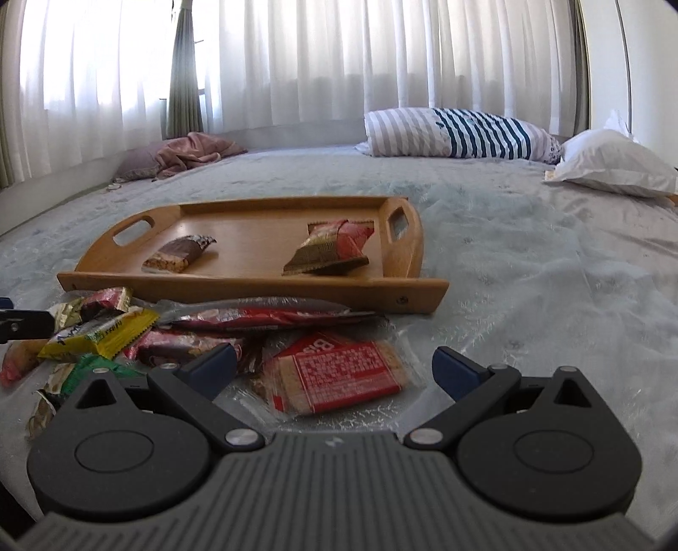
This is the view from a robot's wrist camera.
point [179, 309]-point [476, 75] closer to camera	point [179, 309]
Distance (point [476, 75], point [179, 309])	70.0 in
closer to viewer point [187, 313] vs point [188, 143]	point [187, 313]
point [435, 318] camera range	8.0 in
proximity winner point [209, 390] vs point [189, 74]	point [209, 390]
